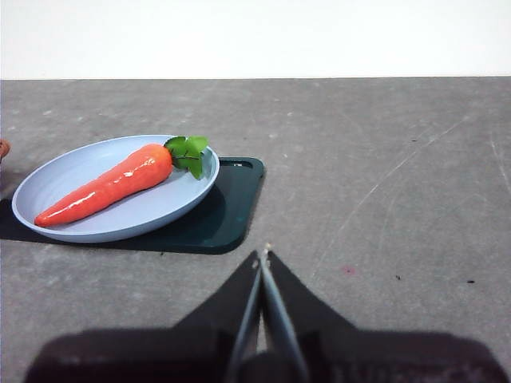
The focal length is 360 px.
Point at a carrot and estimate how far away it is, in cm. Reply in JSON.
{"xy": [148, 167], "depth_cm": 37.0}
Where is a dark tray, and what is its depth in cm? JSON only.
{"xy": [213, 229], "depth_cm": 33.0}
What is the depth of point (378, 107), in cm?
57.5
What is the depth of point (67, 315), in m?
0.265
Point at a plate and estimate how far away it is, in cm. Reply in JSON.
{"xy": [153, 207], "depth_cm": 35.9}
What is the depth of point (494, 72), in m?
0.678
